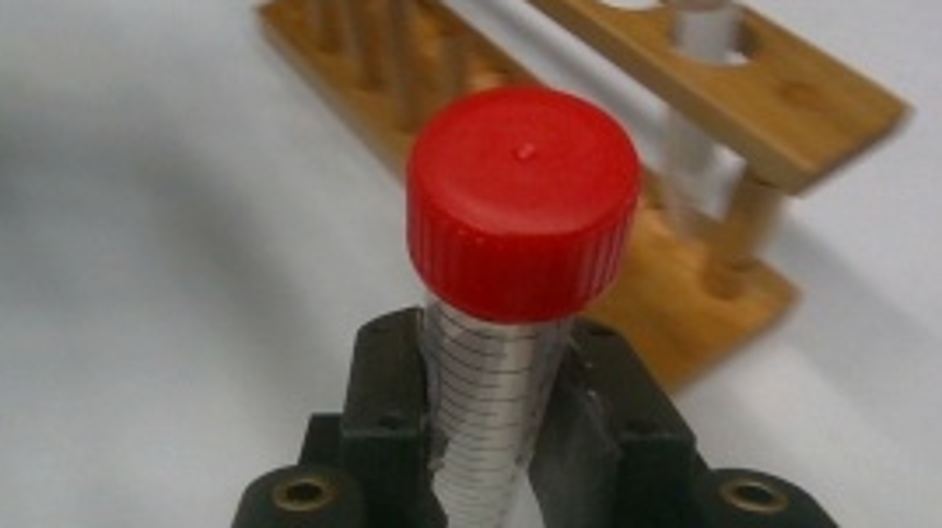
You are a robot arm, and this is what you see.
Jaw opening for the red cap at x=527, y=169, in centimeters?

1.6 centimeters

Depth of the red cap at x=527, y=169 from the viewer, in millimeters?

55 millimeters

